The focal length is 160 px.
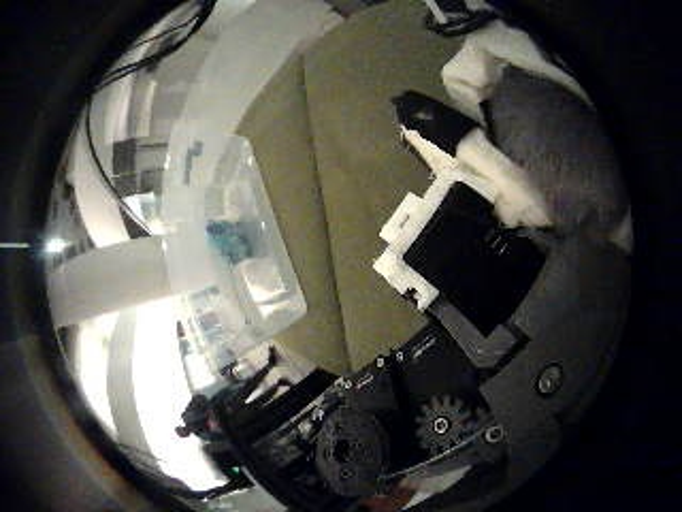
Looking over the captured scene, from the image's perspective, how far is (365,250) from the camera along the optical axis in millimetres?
191

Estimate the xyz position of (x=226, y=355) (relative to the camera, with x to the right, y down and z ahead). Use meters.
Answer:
(-0.129, 0.118, 0.141)

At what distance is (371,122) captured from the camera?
5.92 inches

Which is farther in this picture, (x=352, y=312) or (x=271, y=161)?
(x=271, y=161)

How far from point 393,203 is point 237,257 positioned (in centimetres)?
20.7

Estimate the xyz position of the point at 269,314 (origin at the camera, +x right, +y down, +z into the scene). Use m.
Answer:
(-0.098, 0.088, 0.207)

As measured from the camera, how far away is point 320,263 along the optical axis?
0.797ft

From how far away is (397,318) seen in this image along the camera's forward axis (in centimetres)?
17.7

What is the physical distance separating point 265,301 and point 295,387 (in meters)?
0.30

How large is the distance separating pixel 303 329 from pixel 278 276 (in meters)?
0.14

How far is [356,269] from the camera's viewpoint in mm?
203

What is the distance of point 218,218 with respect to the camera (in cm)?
19.1

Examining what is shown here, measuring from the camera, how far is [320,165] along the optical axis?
0.21 metres

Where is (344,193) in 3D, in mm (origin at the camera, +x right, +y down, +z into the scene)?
(6, -74, 194)

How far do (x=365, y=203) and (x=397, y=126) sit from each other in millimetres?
92

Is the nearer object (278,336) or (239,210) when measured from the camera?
(239,210)

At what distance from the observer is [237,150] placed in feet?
0.85

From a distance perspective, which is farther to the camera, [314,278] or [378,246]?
[314,278]

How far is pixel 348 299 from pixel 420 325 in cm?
10.2

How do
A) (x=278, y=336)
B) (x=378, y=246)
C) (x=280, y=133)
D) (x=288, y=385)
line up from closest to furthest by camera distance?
(x=378, y=246), (x=280, y=133), (x=278, y=336), (x=288, y=385)

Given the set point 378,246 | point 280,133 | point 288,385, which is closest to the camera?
point 378,246

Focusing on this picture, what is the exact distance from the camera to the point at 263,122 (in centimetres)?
28.5

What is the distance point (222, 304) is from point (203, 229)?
98 mm
